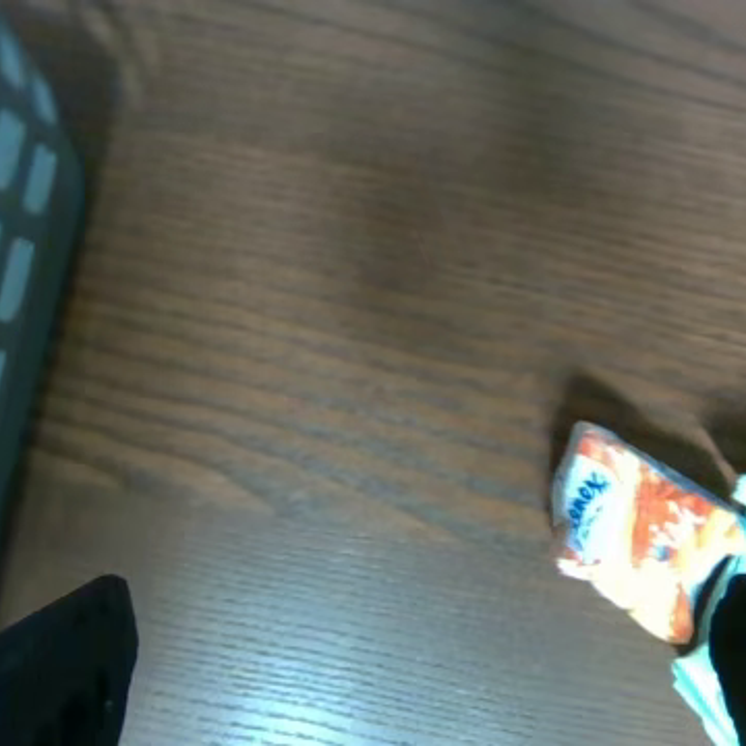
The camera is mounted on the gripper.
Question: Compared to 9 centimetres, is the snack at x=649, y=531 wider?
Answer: no

